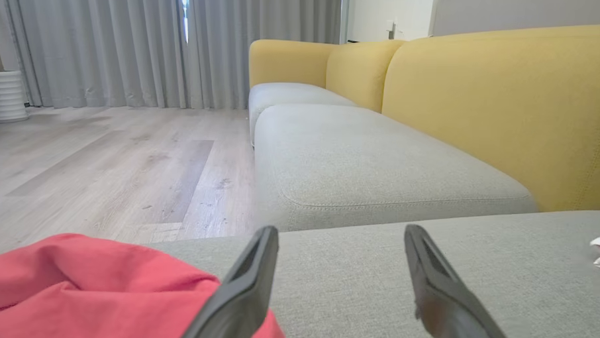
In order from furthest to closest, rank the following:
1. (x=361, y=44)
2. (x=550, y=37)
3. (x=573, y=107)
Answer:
(x=361, y=44)
(x=550, y=37)
(x=573, y=107)

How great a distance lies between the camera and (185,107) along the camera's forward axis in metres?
3.451

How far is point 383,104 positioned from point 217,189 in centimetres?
87.3

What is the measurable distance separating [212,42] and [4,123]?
175.8 centimetres

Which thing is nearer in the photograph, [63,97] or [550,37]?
[550,37]

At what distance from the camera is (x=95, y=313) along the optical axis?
0.493 ft

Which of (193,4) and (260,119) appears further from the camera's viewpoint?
(193,4)

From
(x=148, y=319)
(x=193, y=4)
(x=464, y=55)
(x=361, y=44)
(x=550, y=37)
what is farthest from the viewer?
(x=193, y=4)

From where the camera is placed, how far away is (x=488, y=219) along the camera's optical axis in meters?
0.401

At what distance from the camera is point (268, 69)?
8.773ft

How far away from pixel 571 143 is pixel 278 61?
2306 mm

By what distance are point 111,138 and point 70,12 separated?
1632mm

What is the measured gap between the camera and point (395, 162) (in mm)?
676

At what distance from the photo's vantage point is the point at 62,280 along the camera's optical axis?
18.4cm

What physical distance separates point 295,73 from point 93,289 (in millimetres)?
2624

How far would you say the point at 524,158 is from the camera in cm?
70.7

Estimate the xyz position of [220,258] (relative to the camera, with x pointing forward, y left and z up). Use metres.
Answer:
(0.307, 0.074, -0.084)

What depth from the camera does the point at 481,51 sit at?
0.913 meters

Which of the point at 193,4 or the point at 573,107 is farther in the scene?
the point at 193,4

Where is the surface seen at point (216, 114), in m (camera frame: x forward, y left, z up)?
(3.187, 0.752, 0.493)

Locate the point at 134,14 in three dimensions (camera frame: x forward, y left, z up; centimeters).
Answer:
(318.7, 144.5, 135.7)

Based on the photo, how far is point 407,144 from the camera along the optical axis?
0.816 m

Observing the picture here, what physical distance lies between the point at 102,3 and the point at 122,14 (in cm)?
16.6
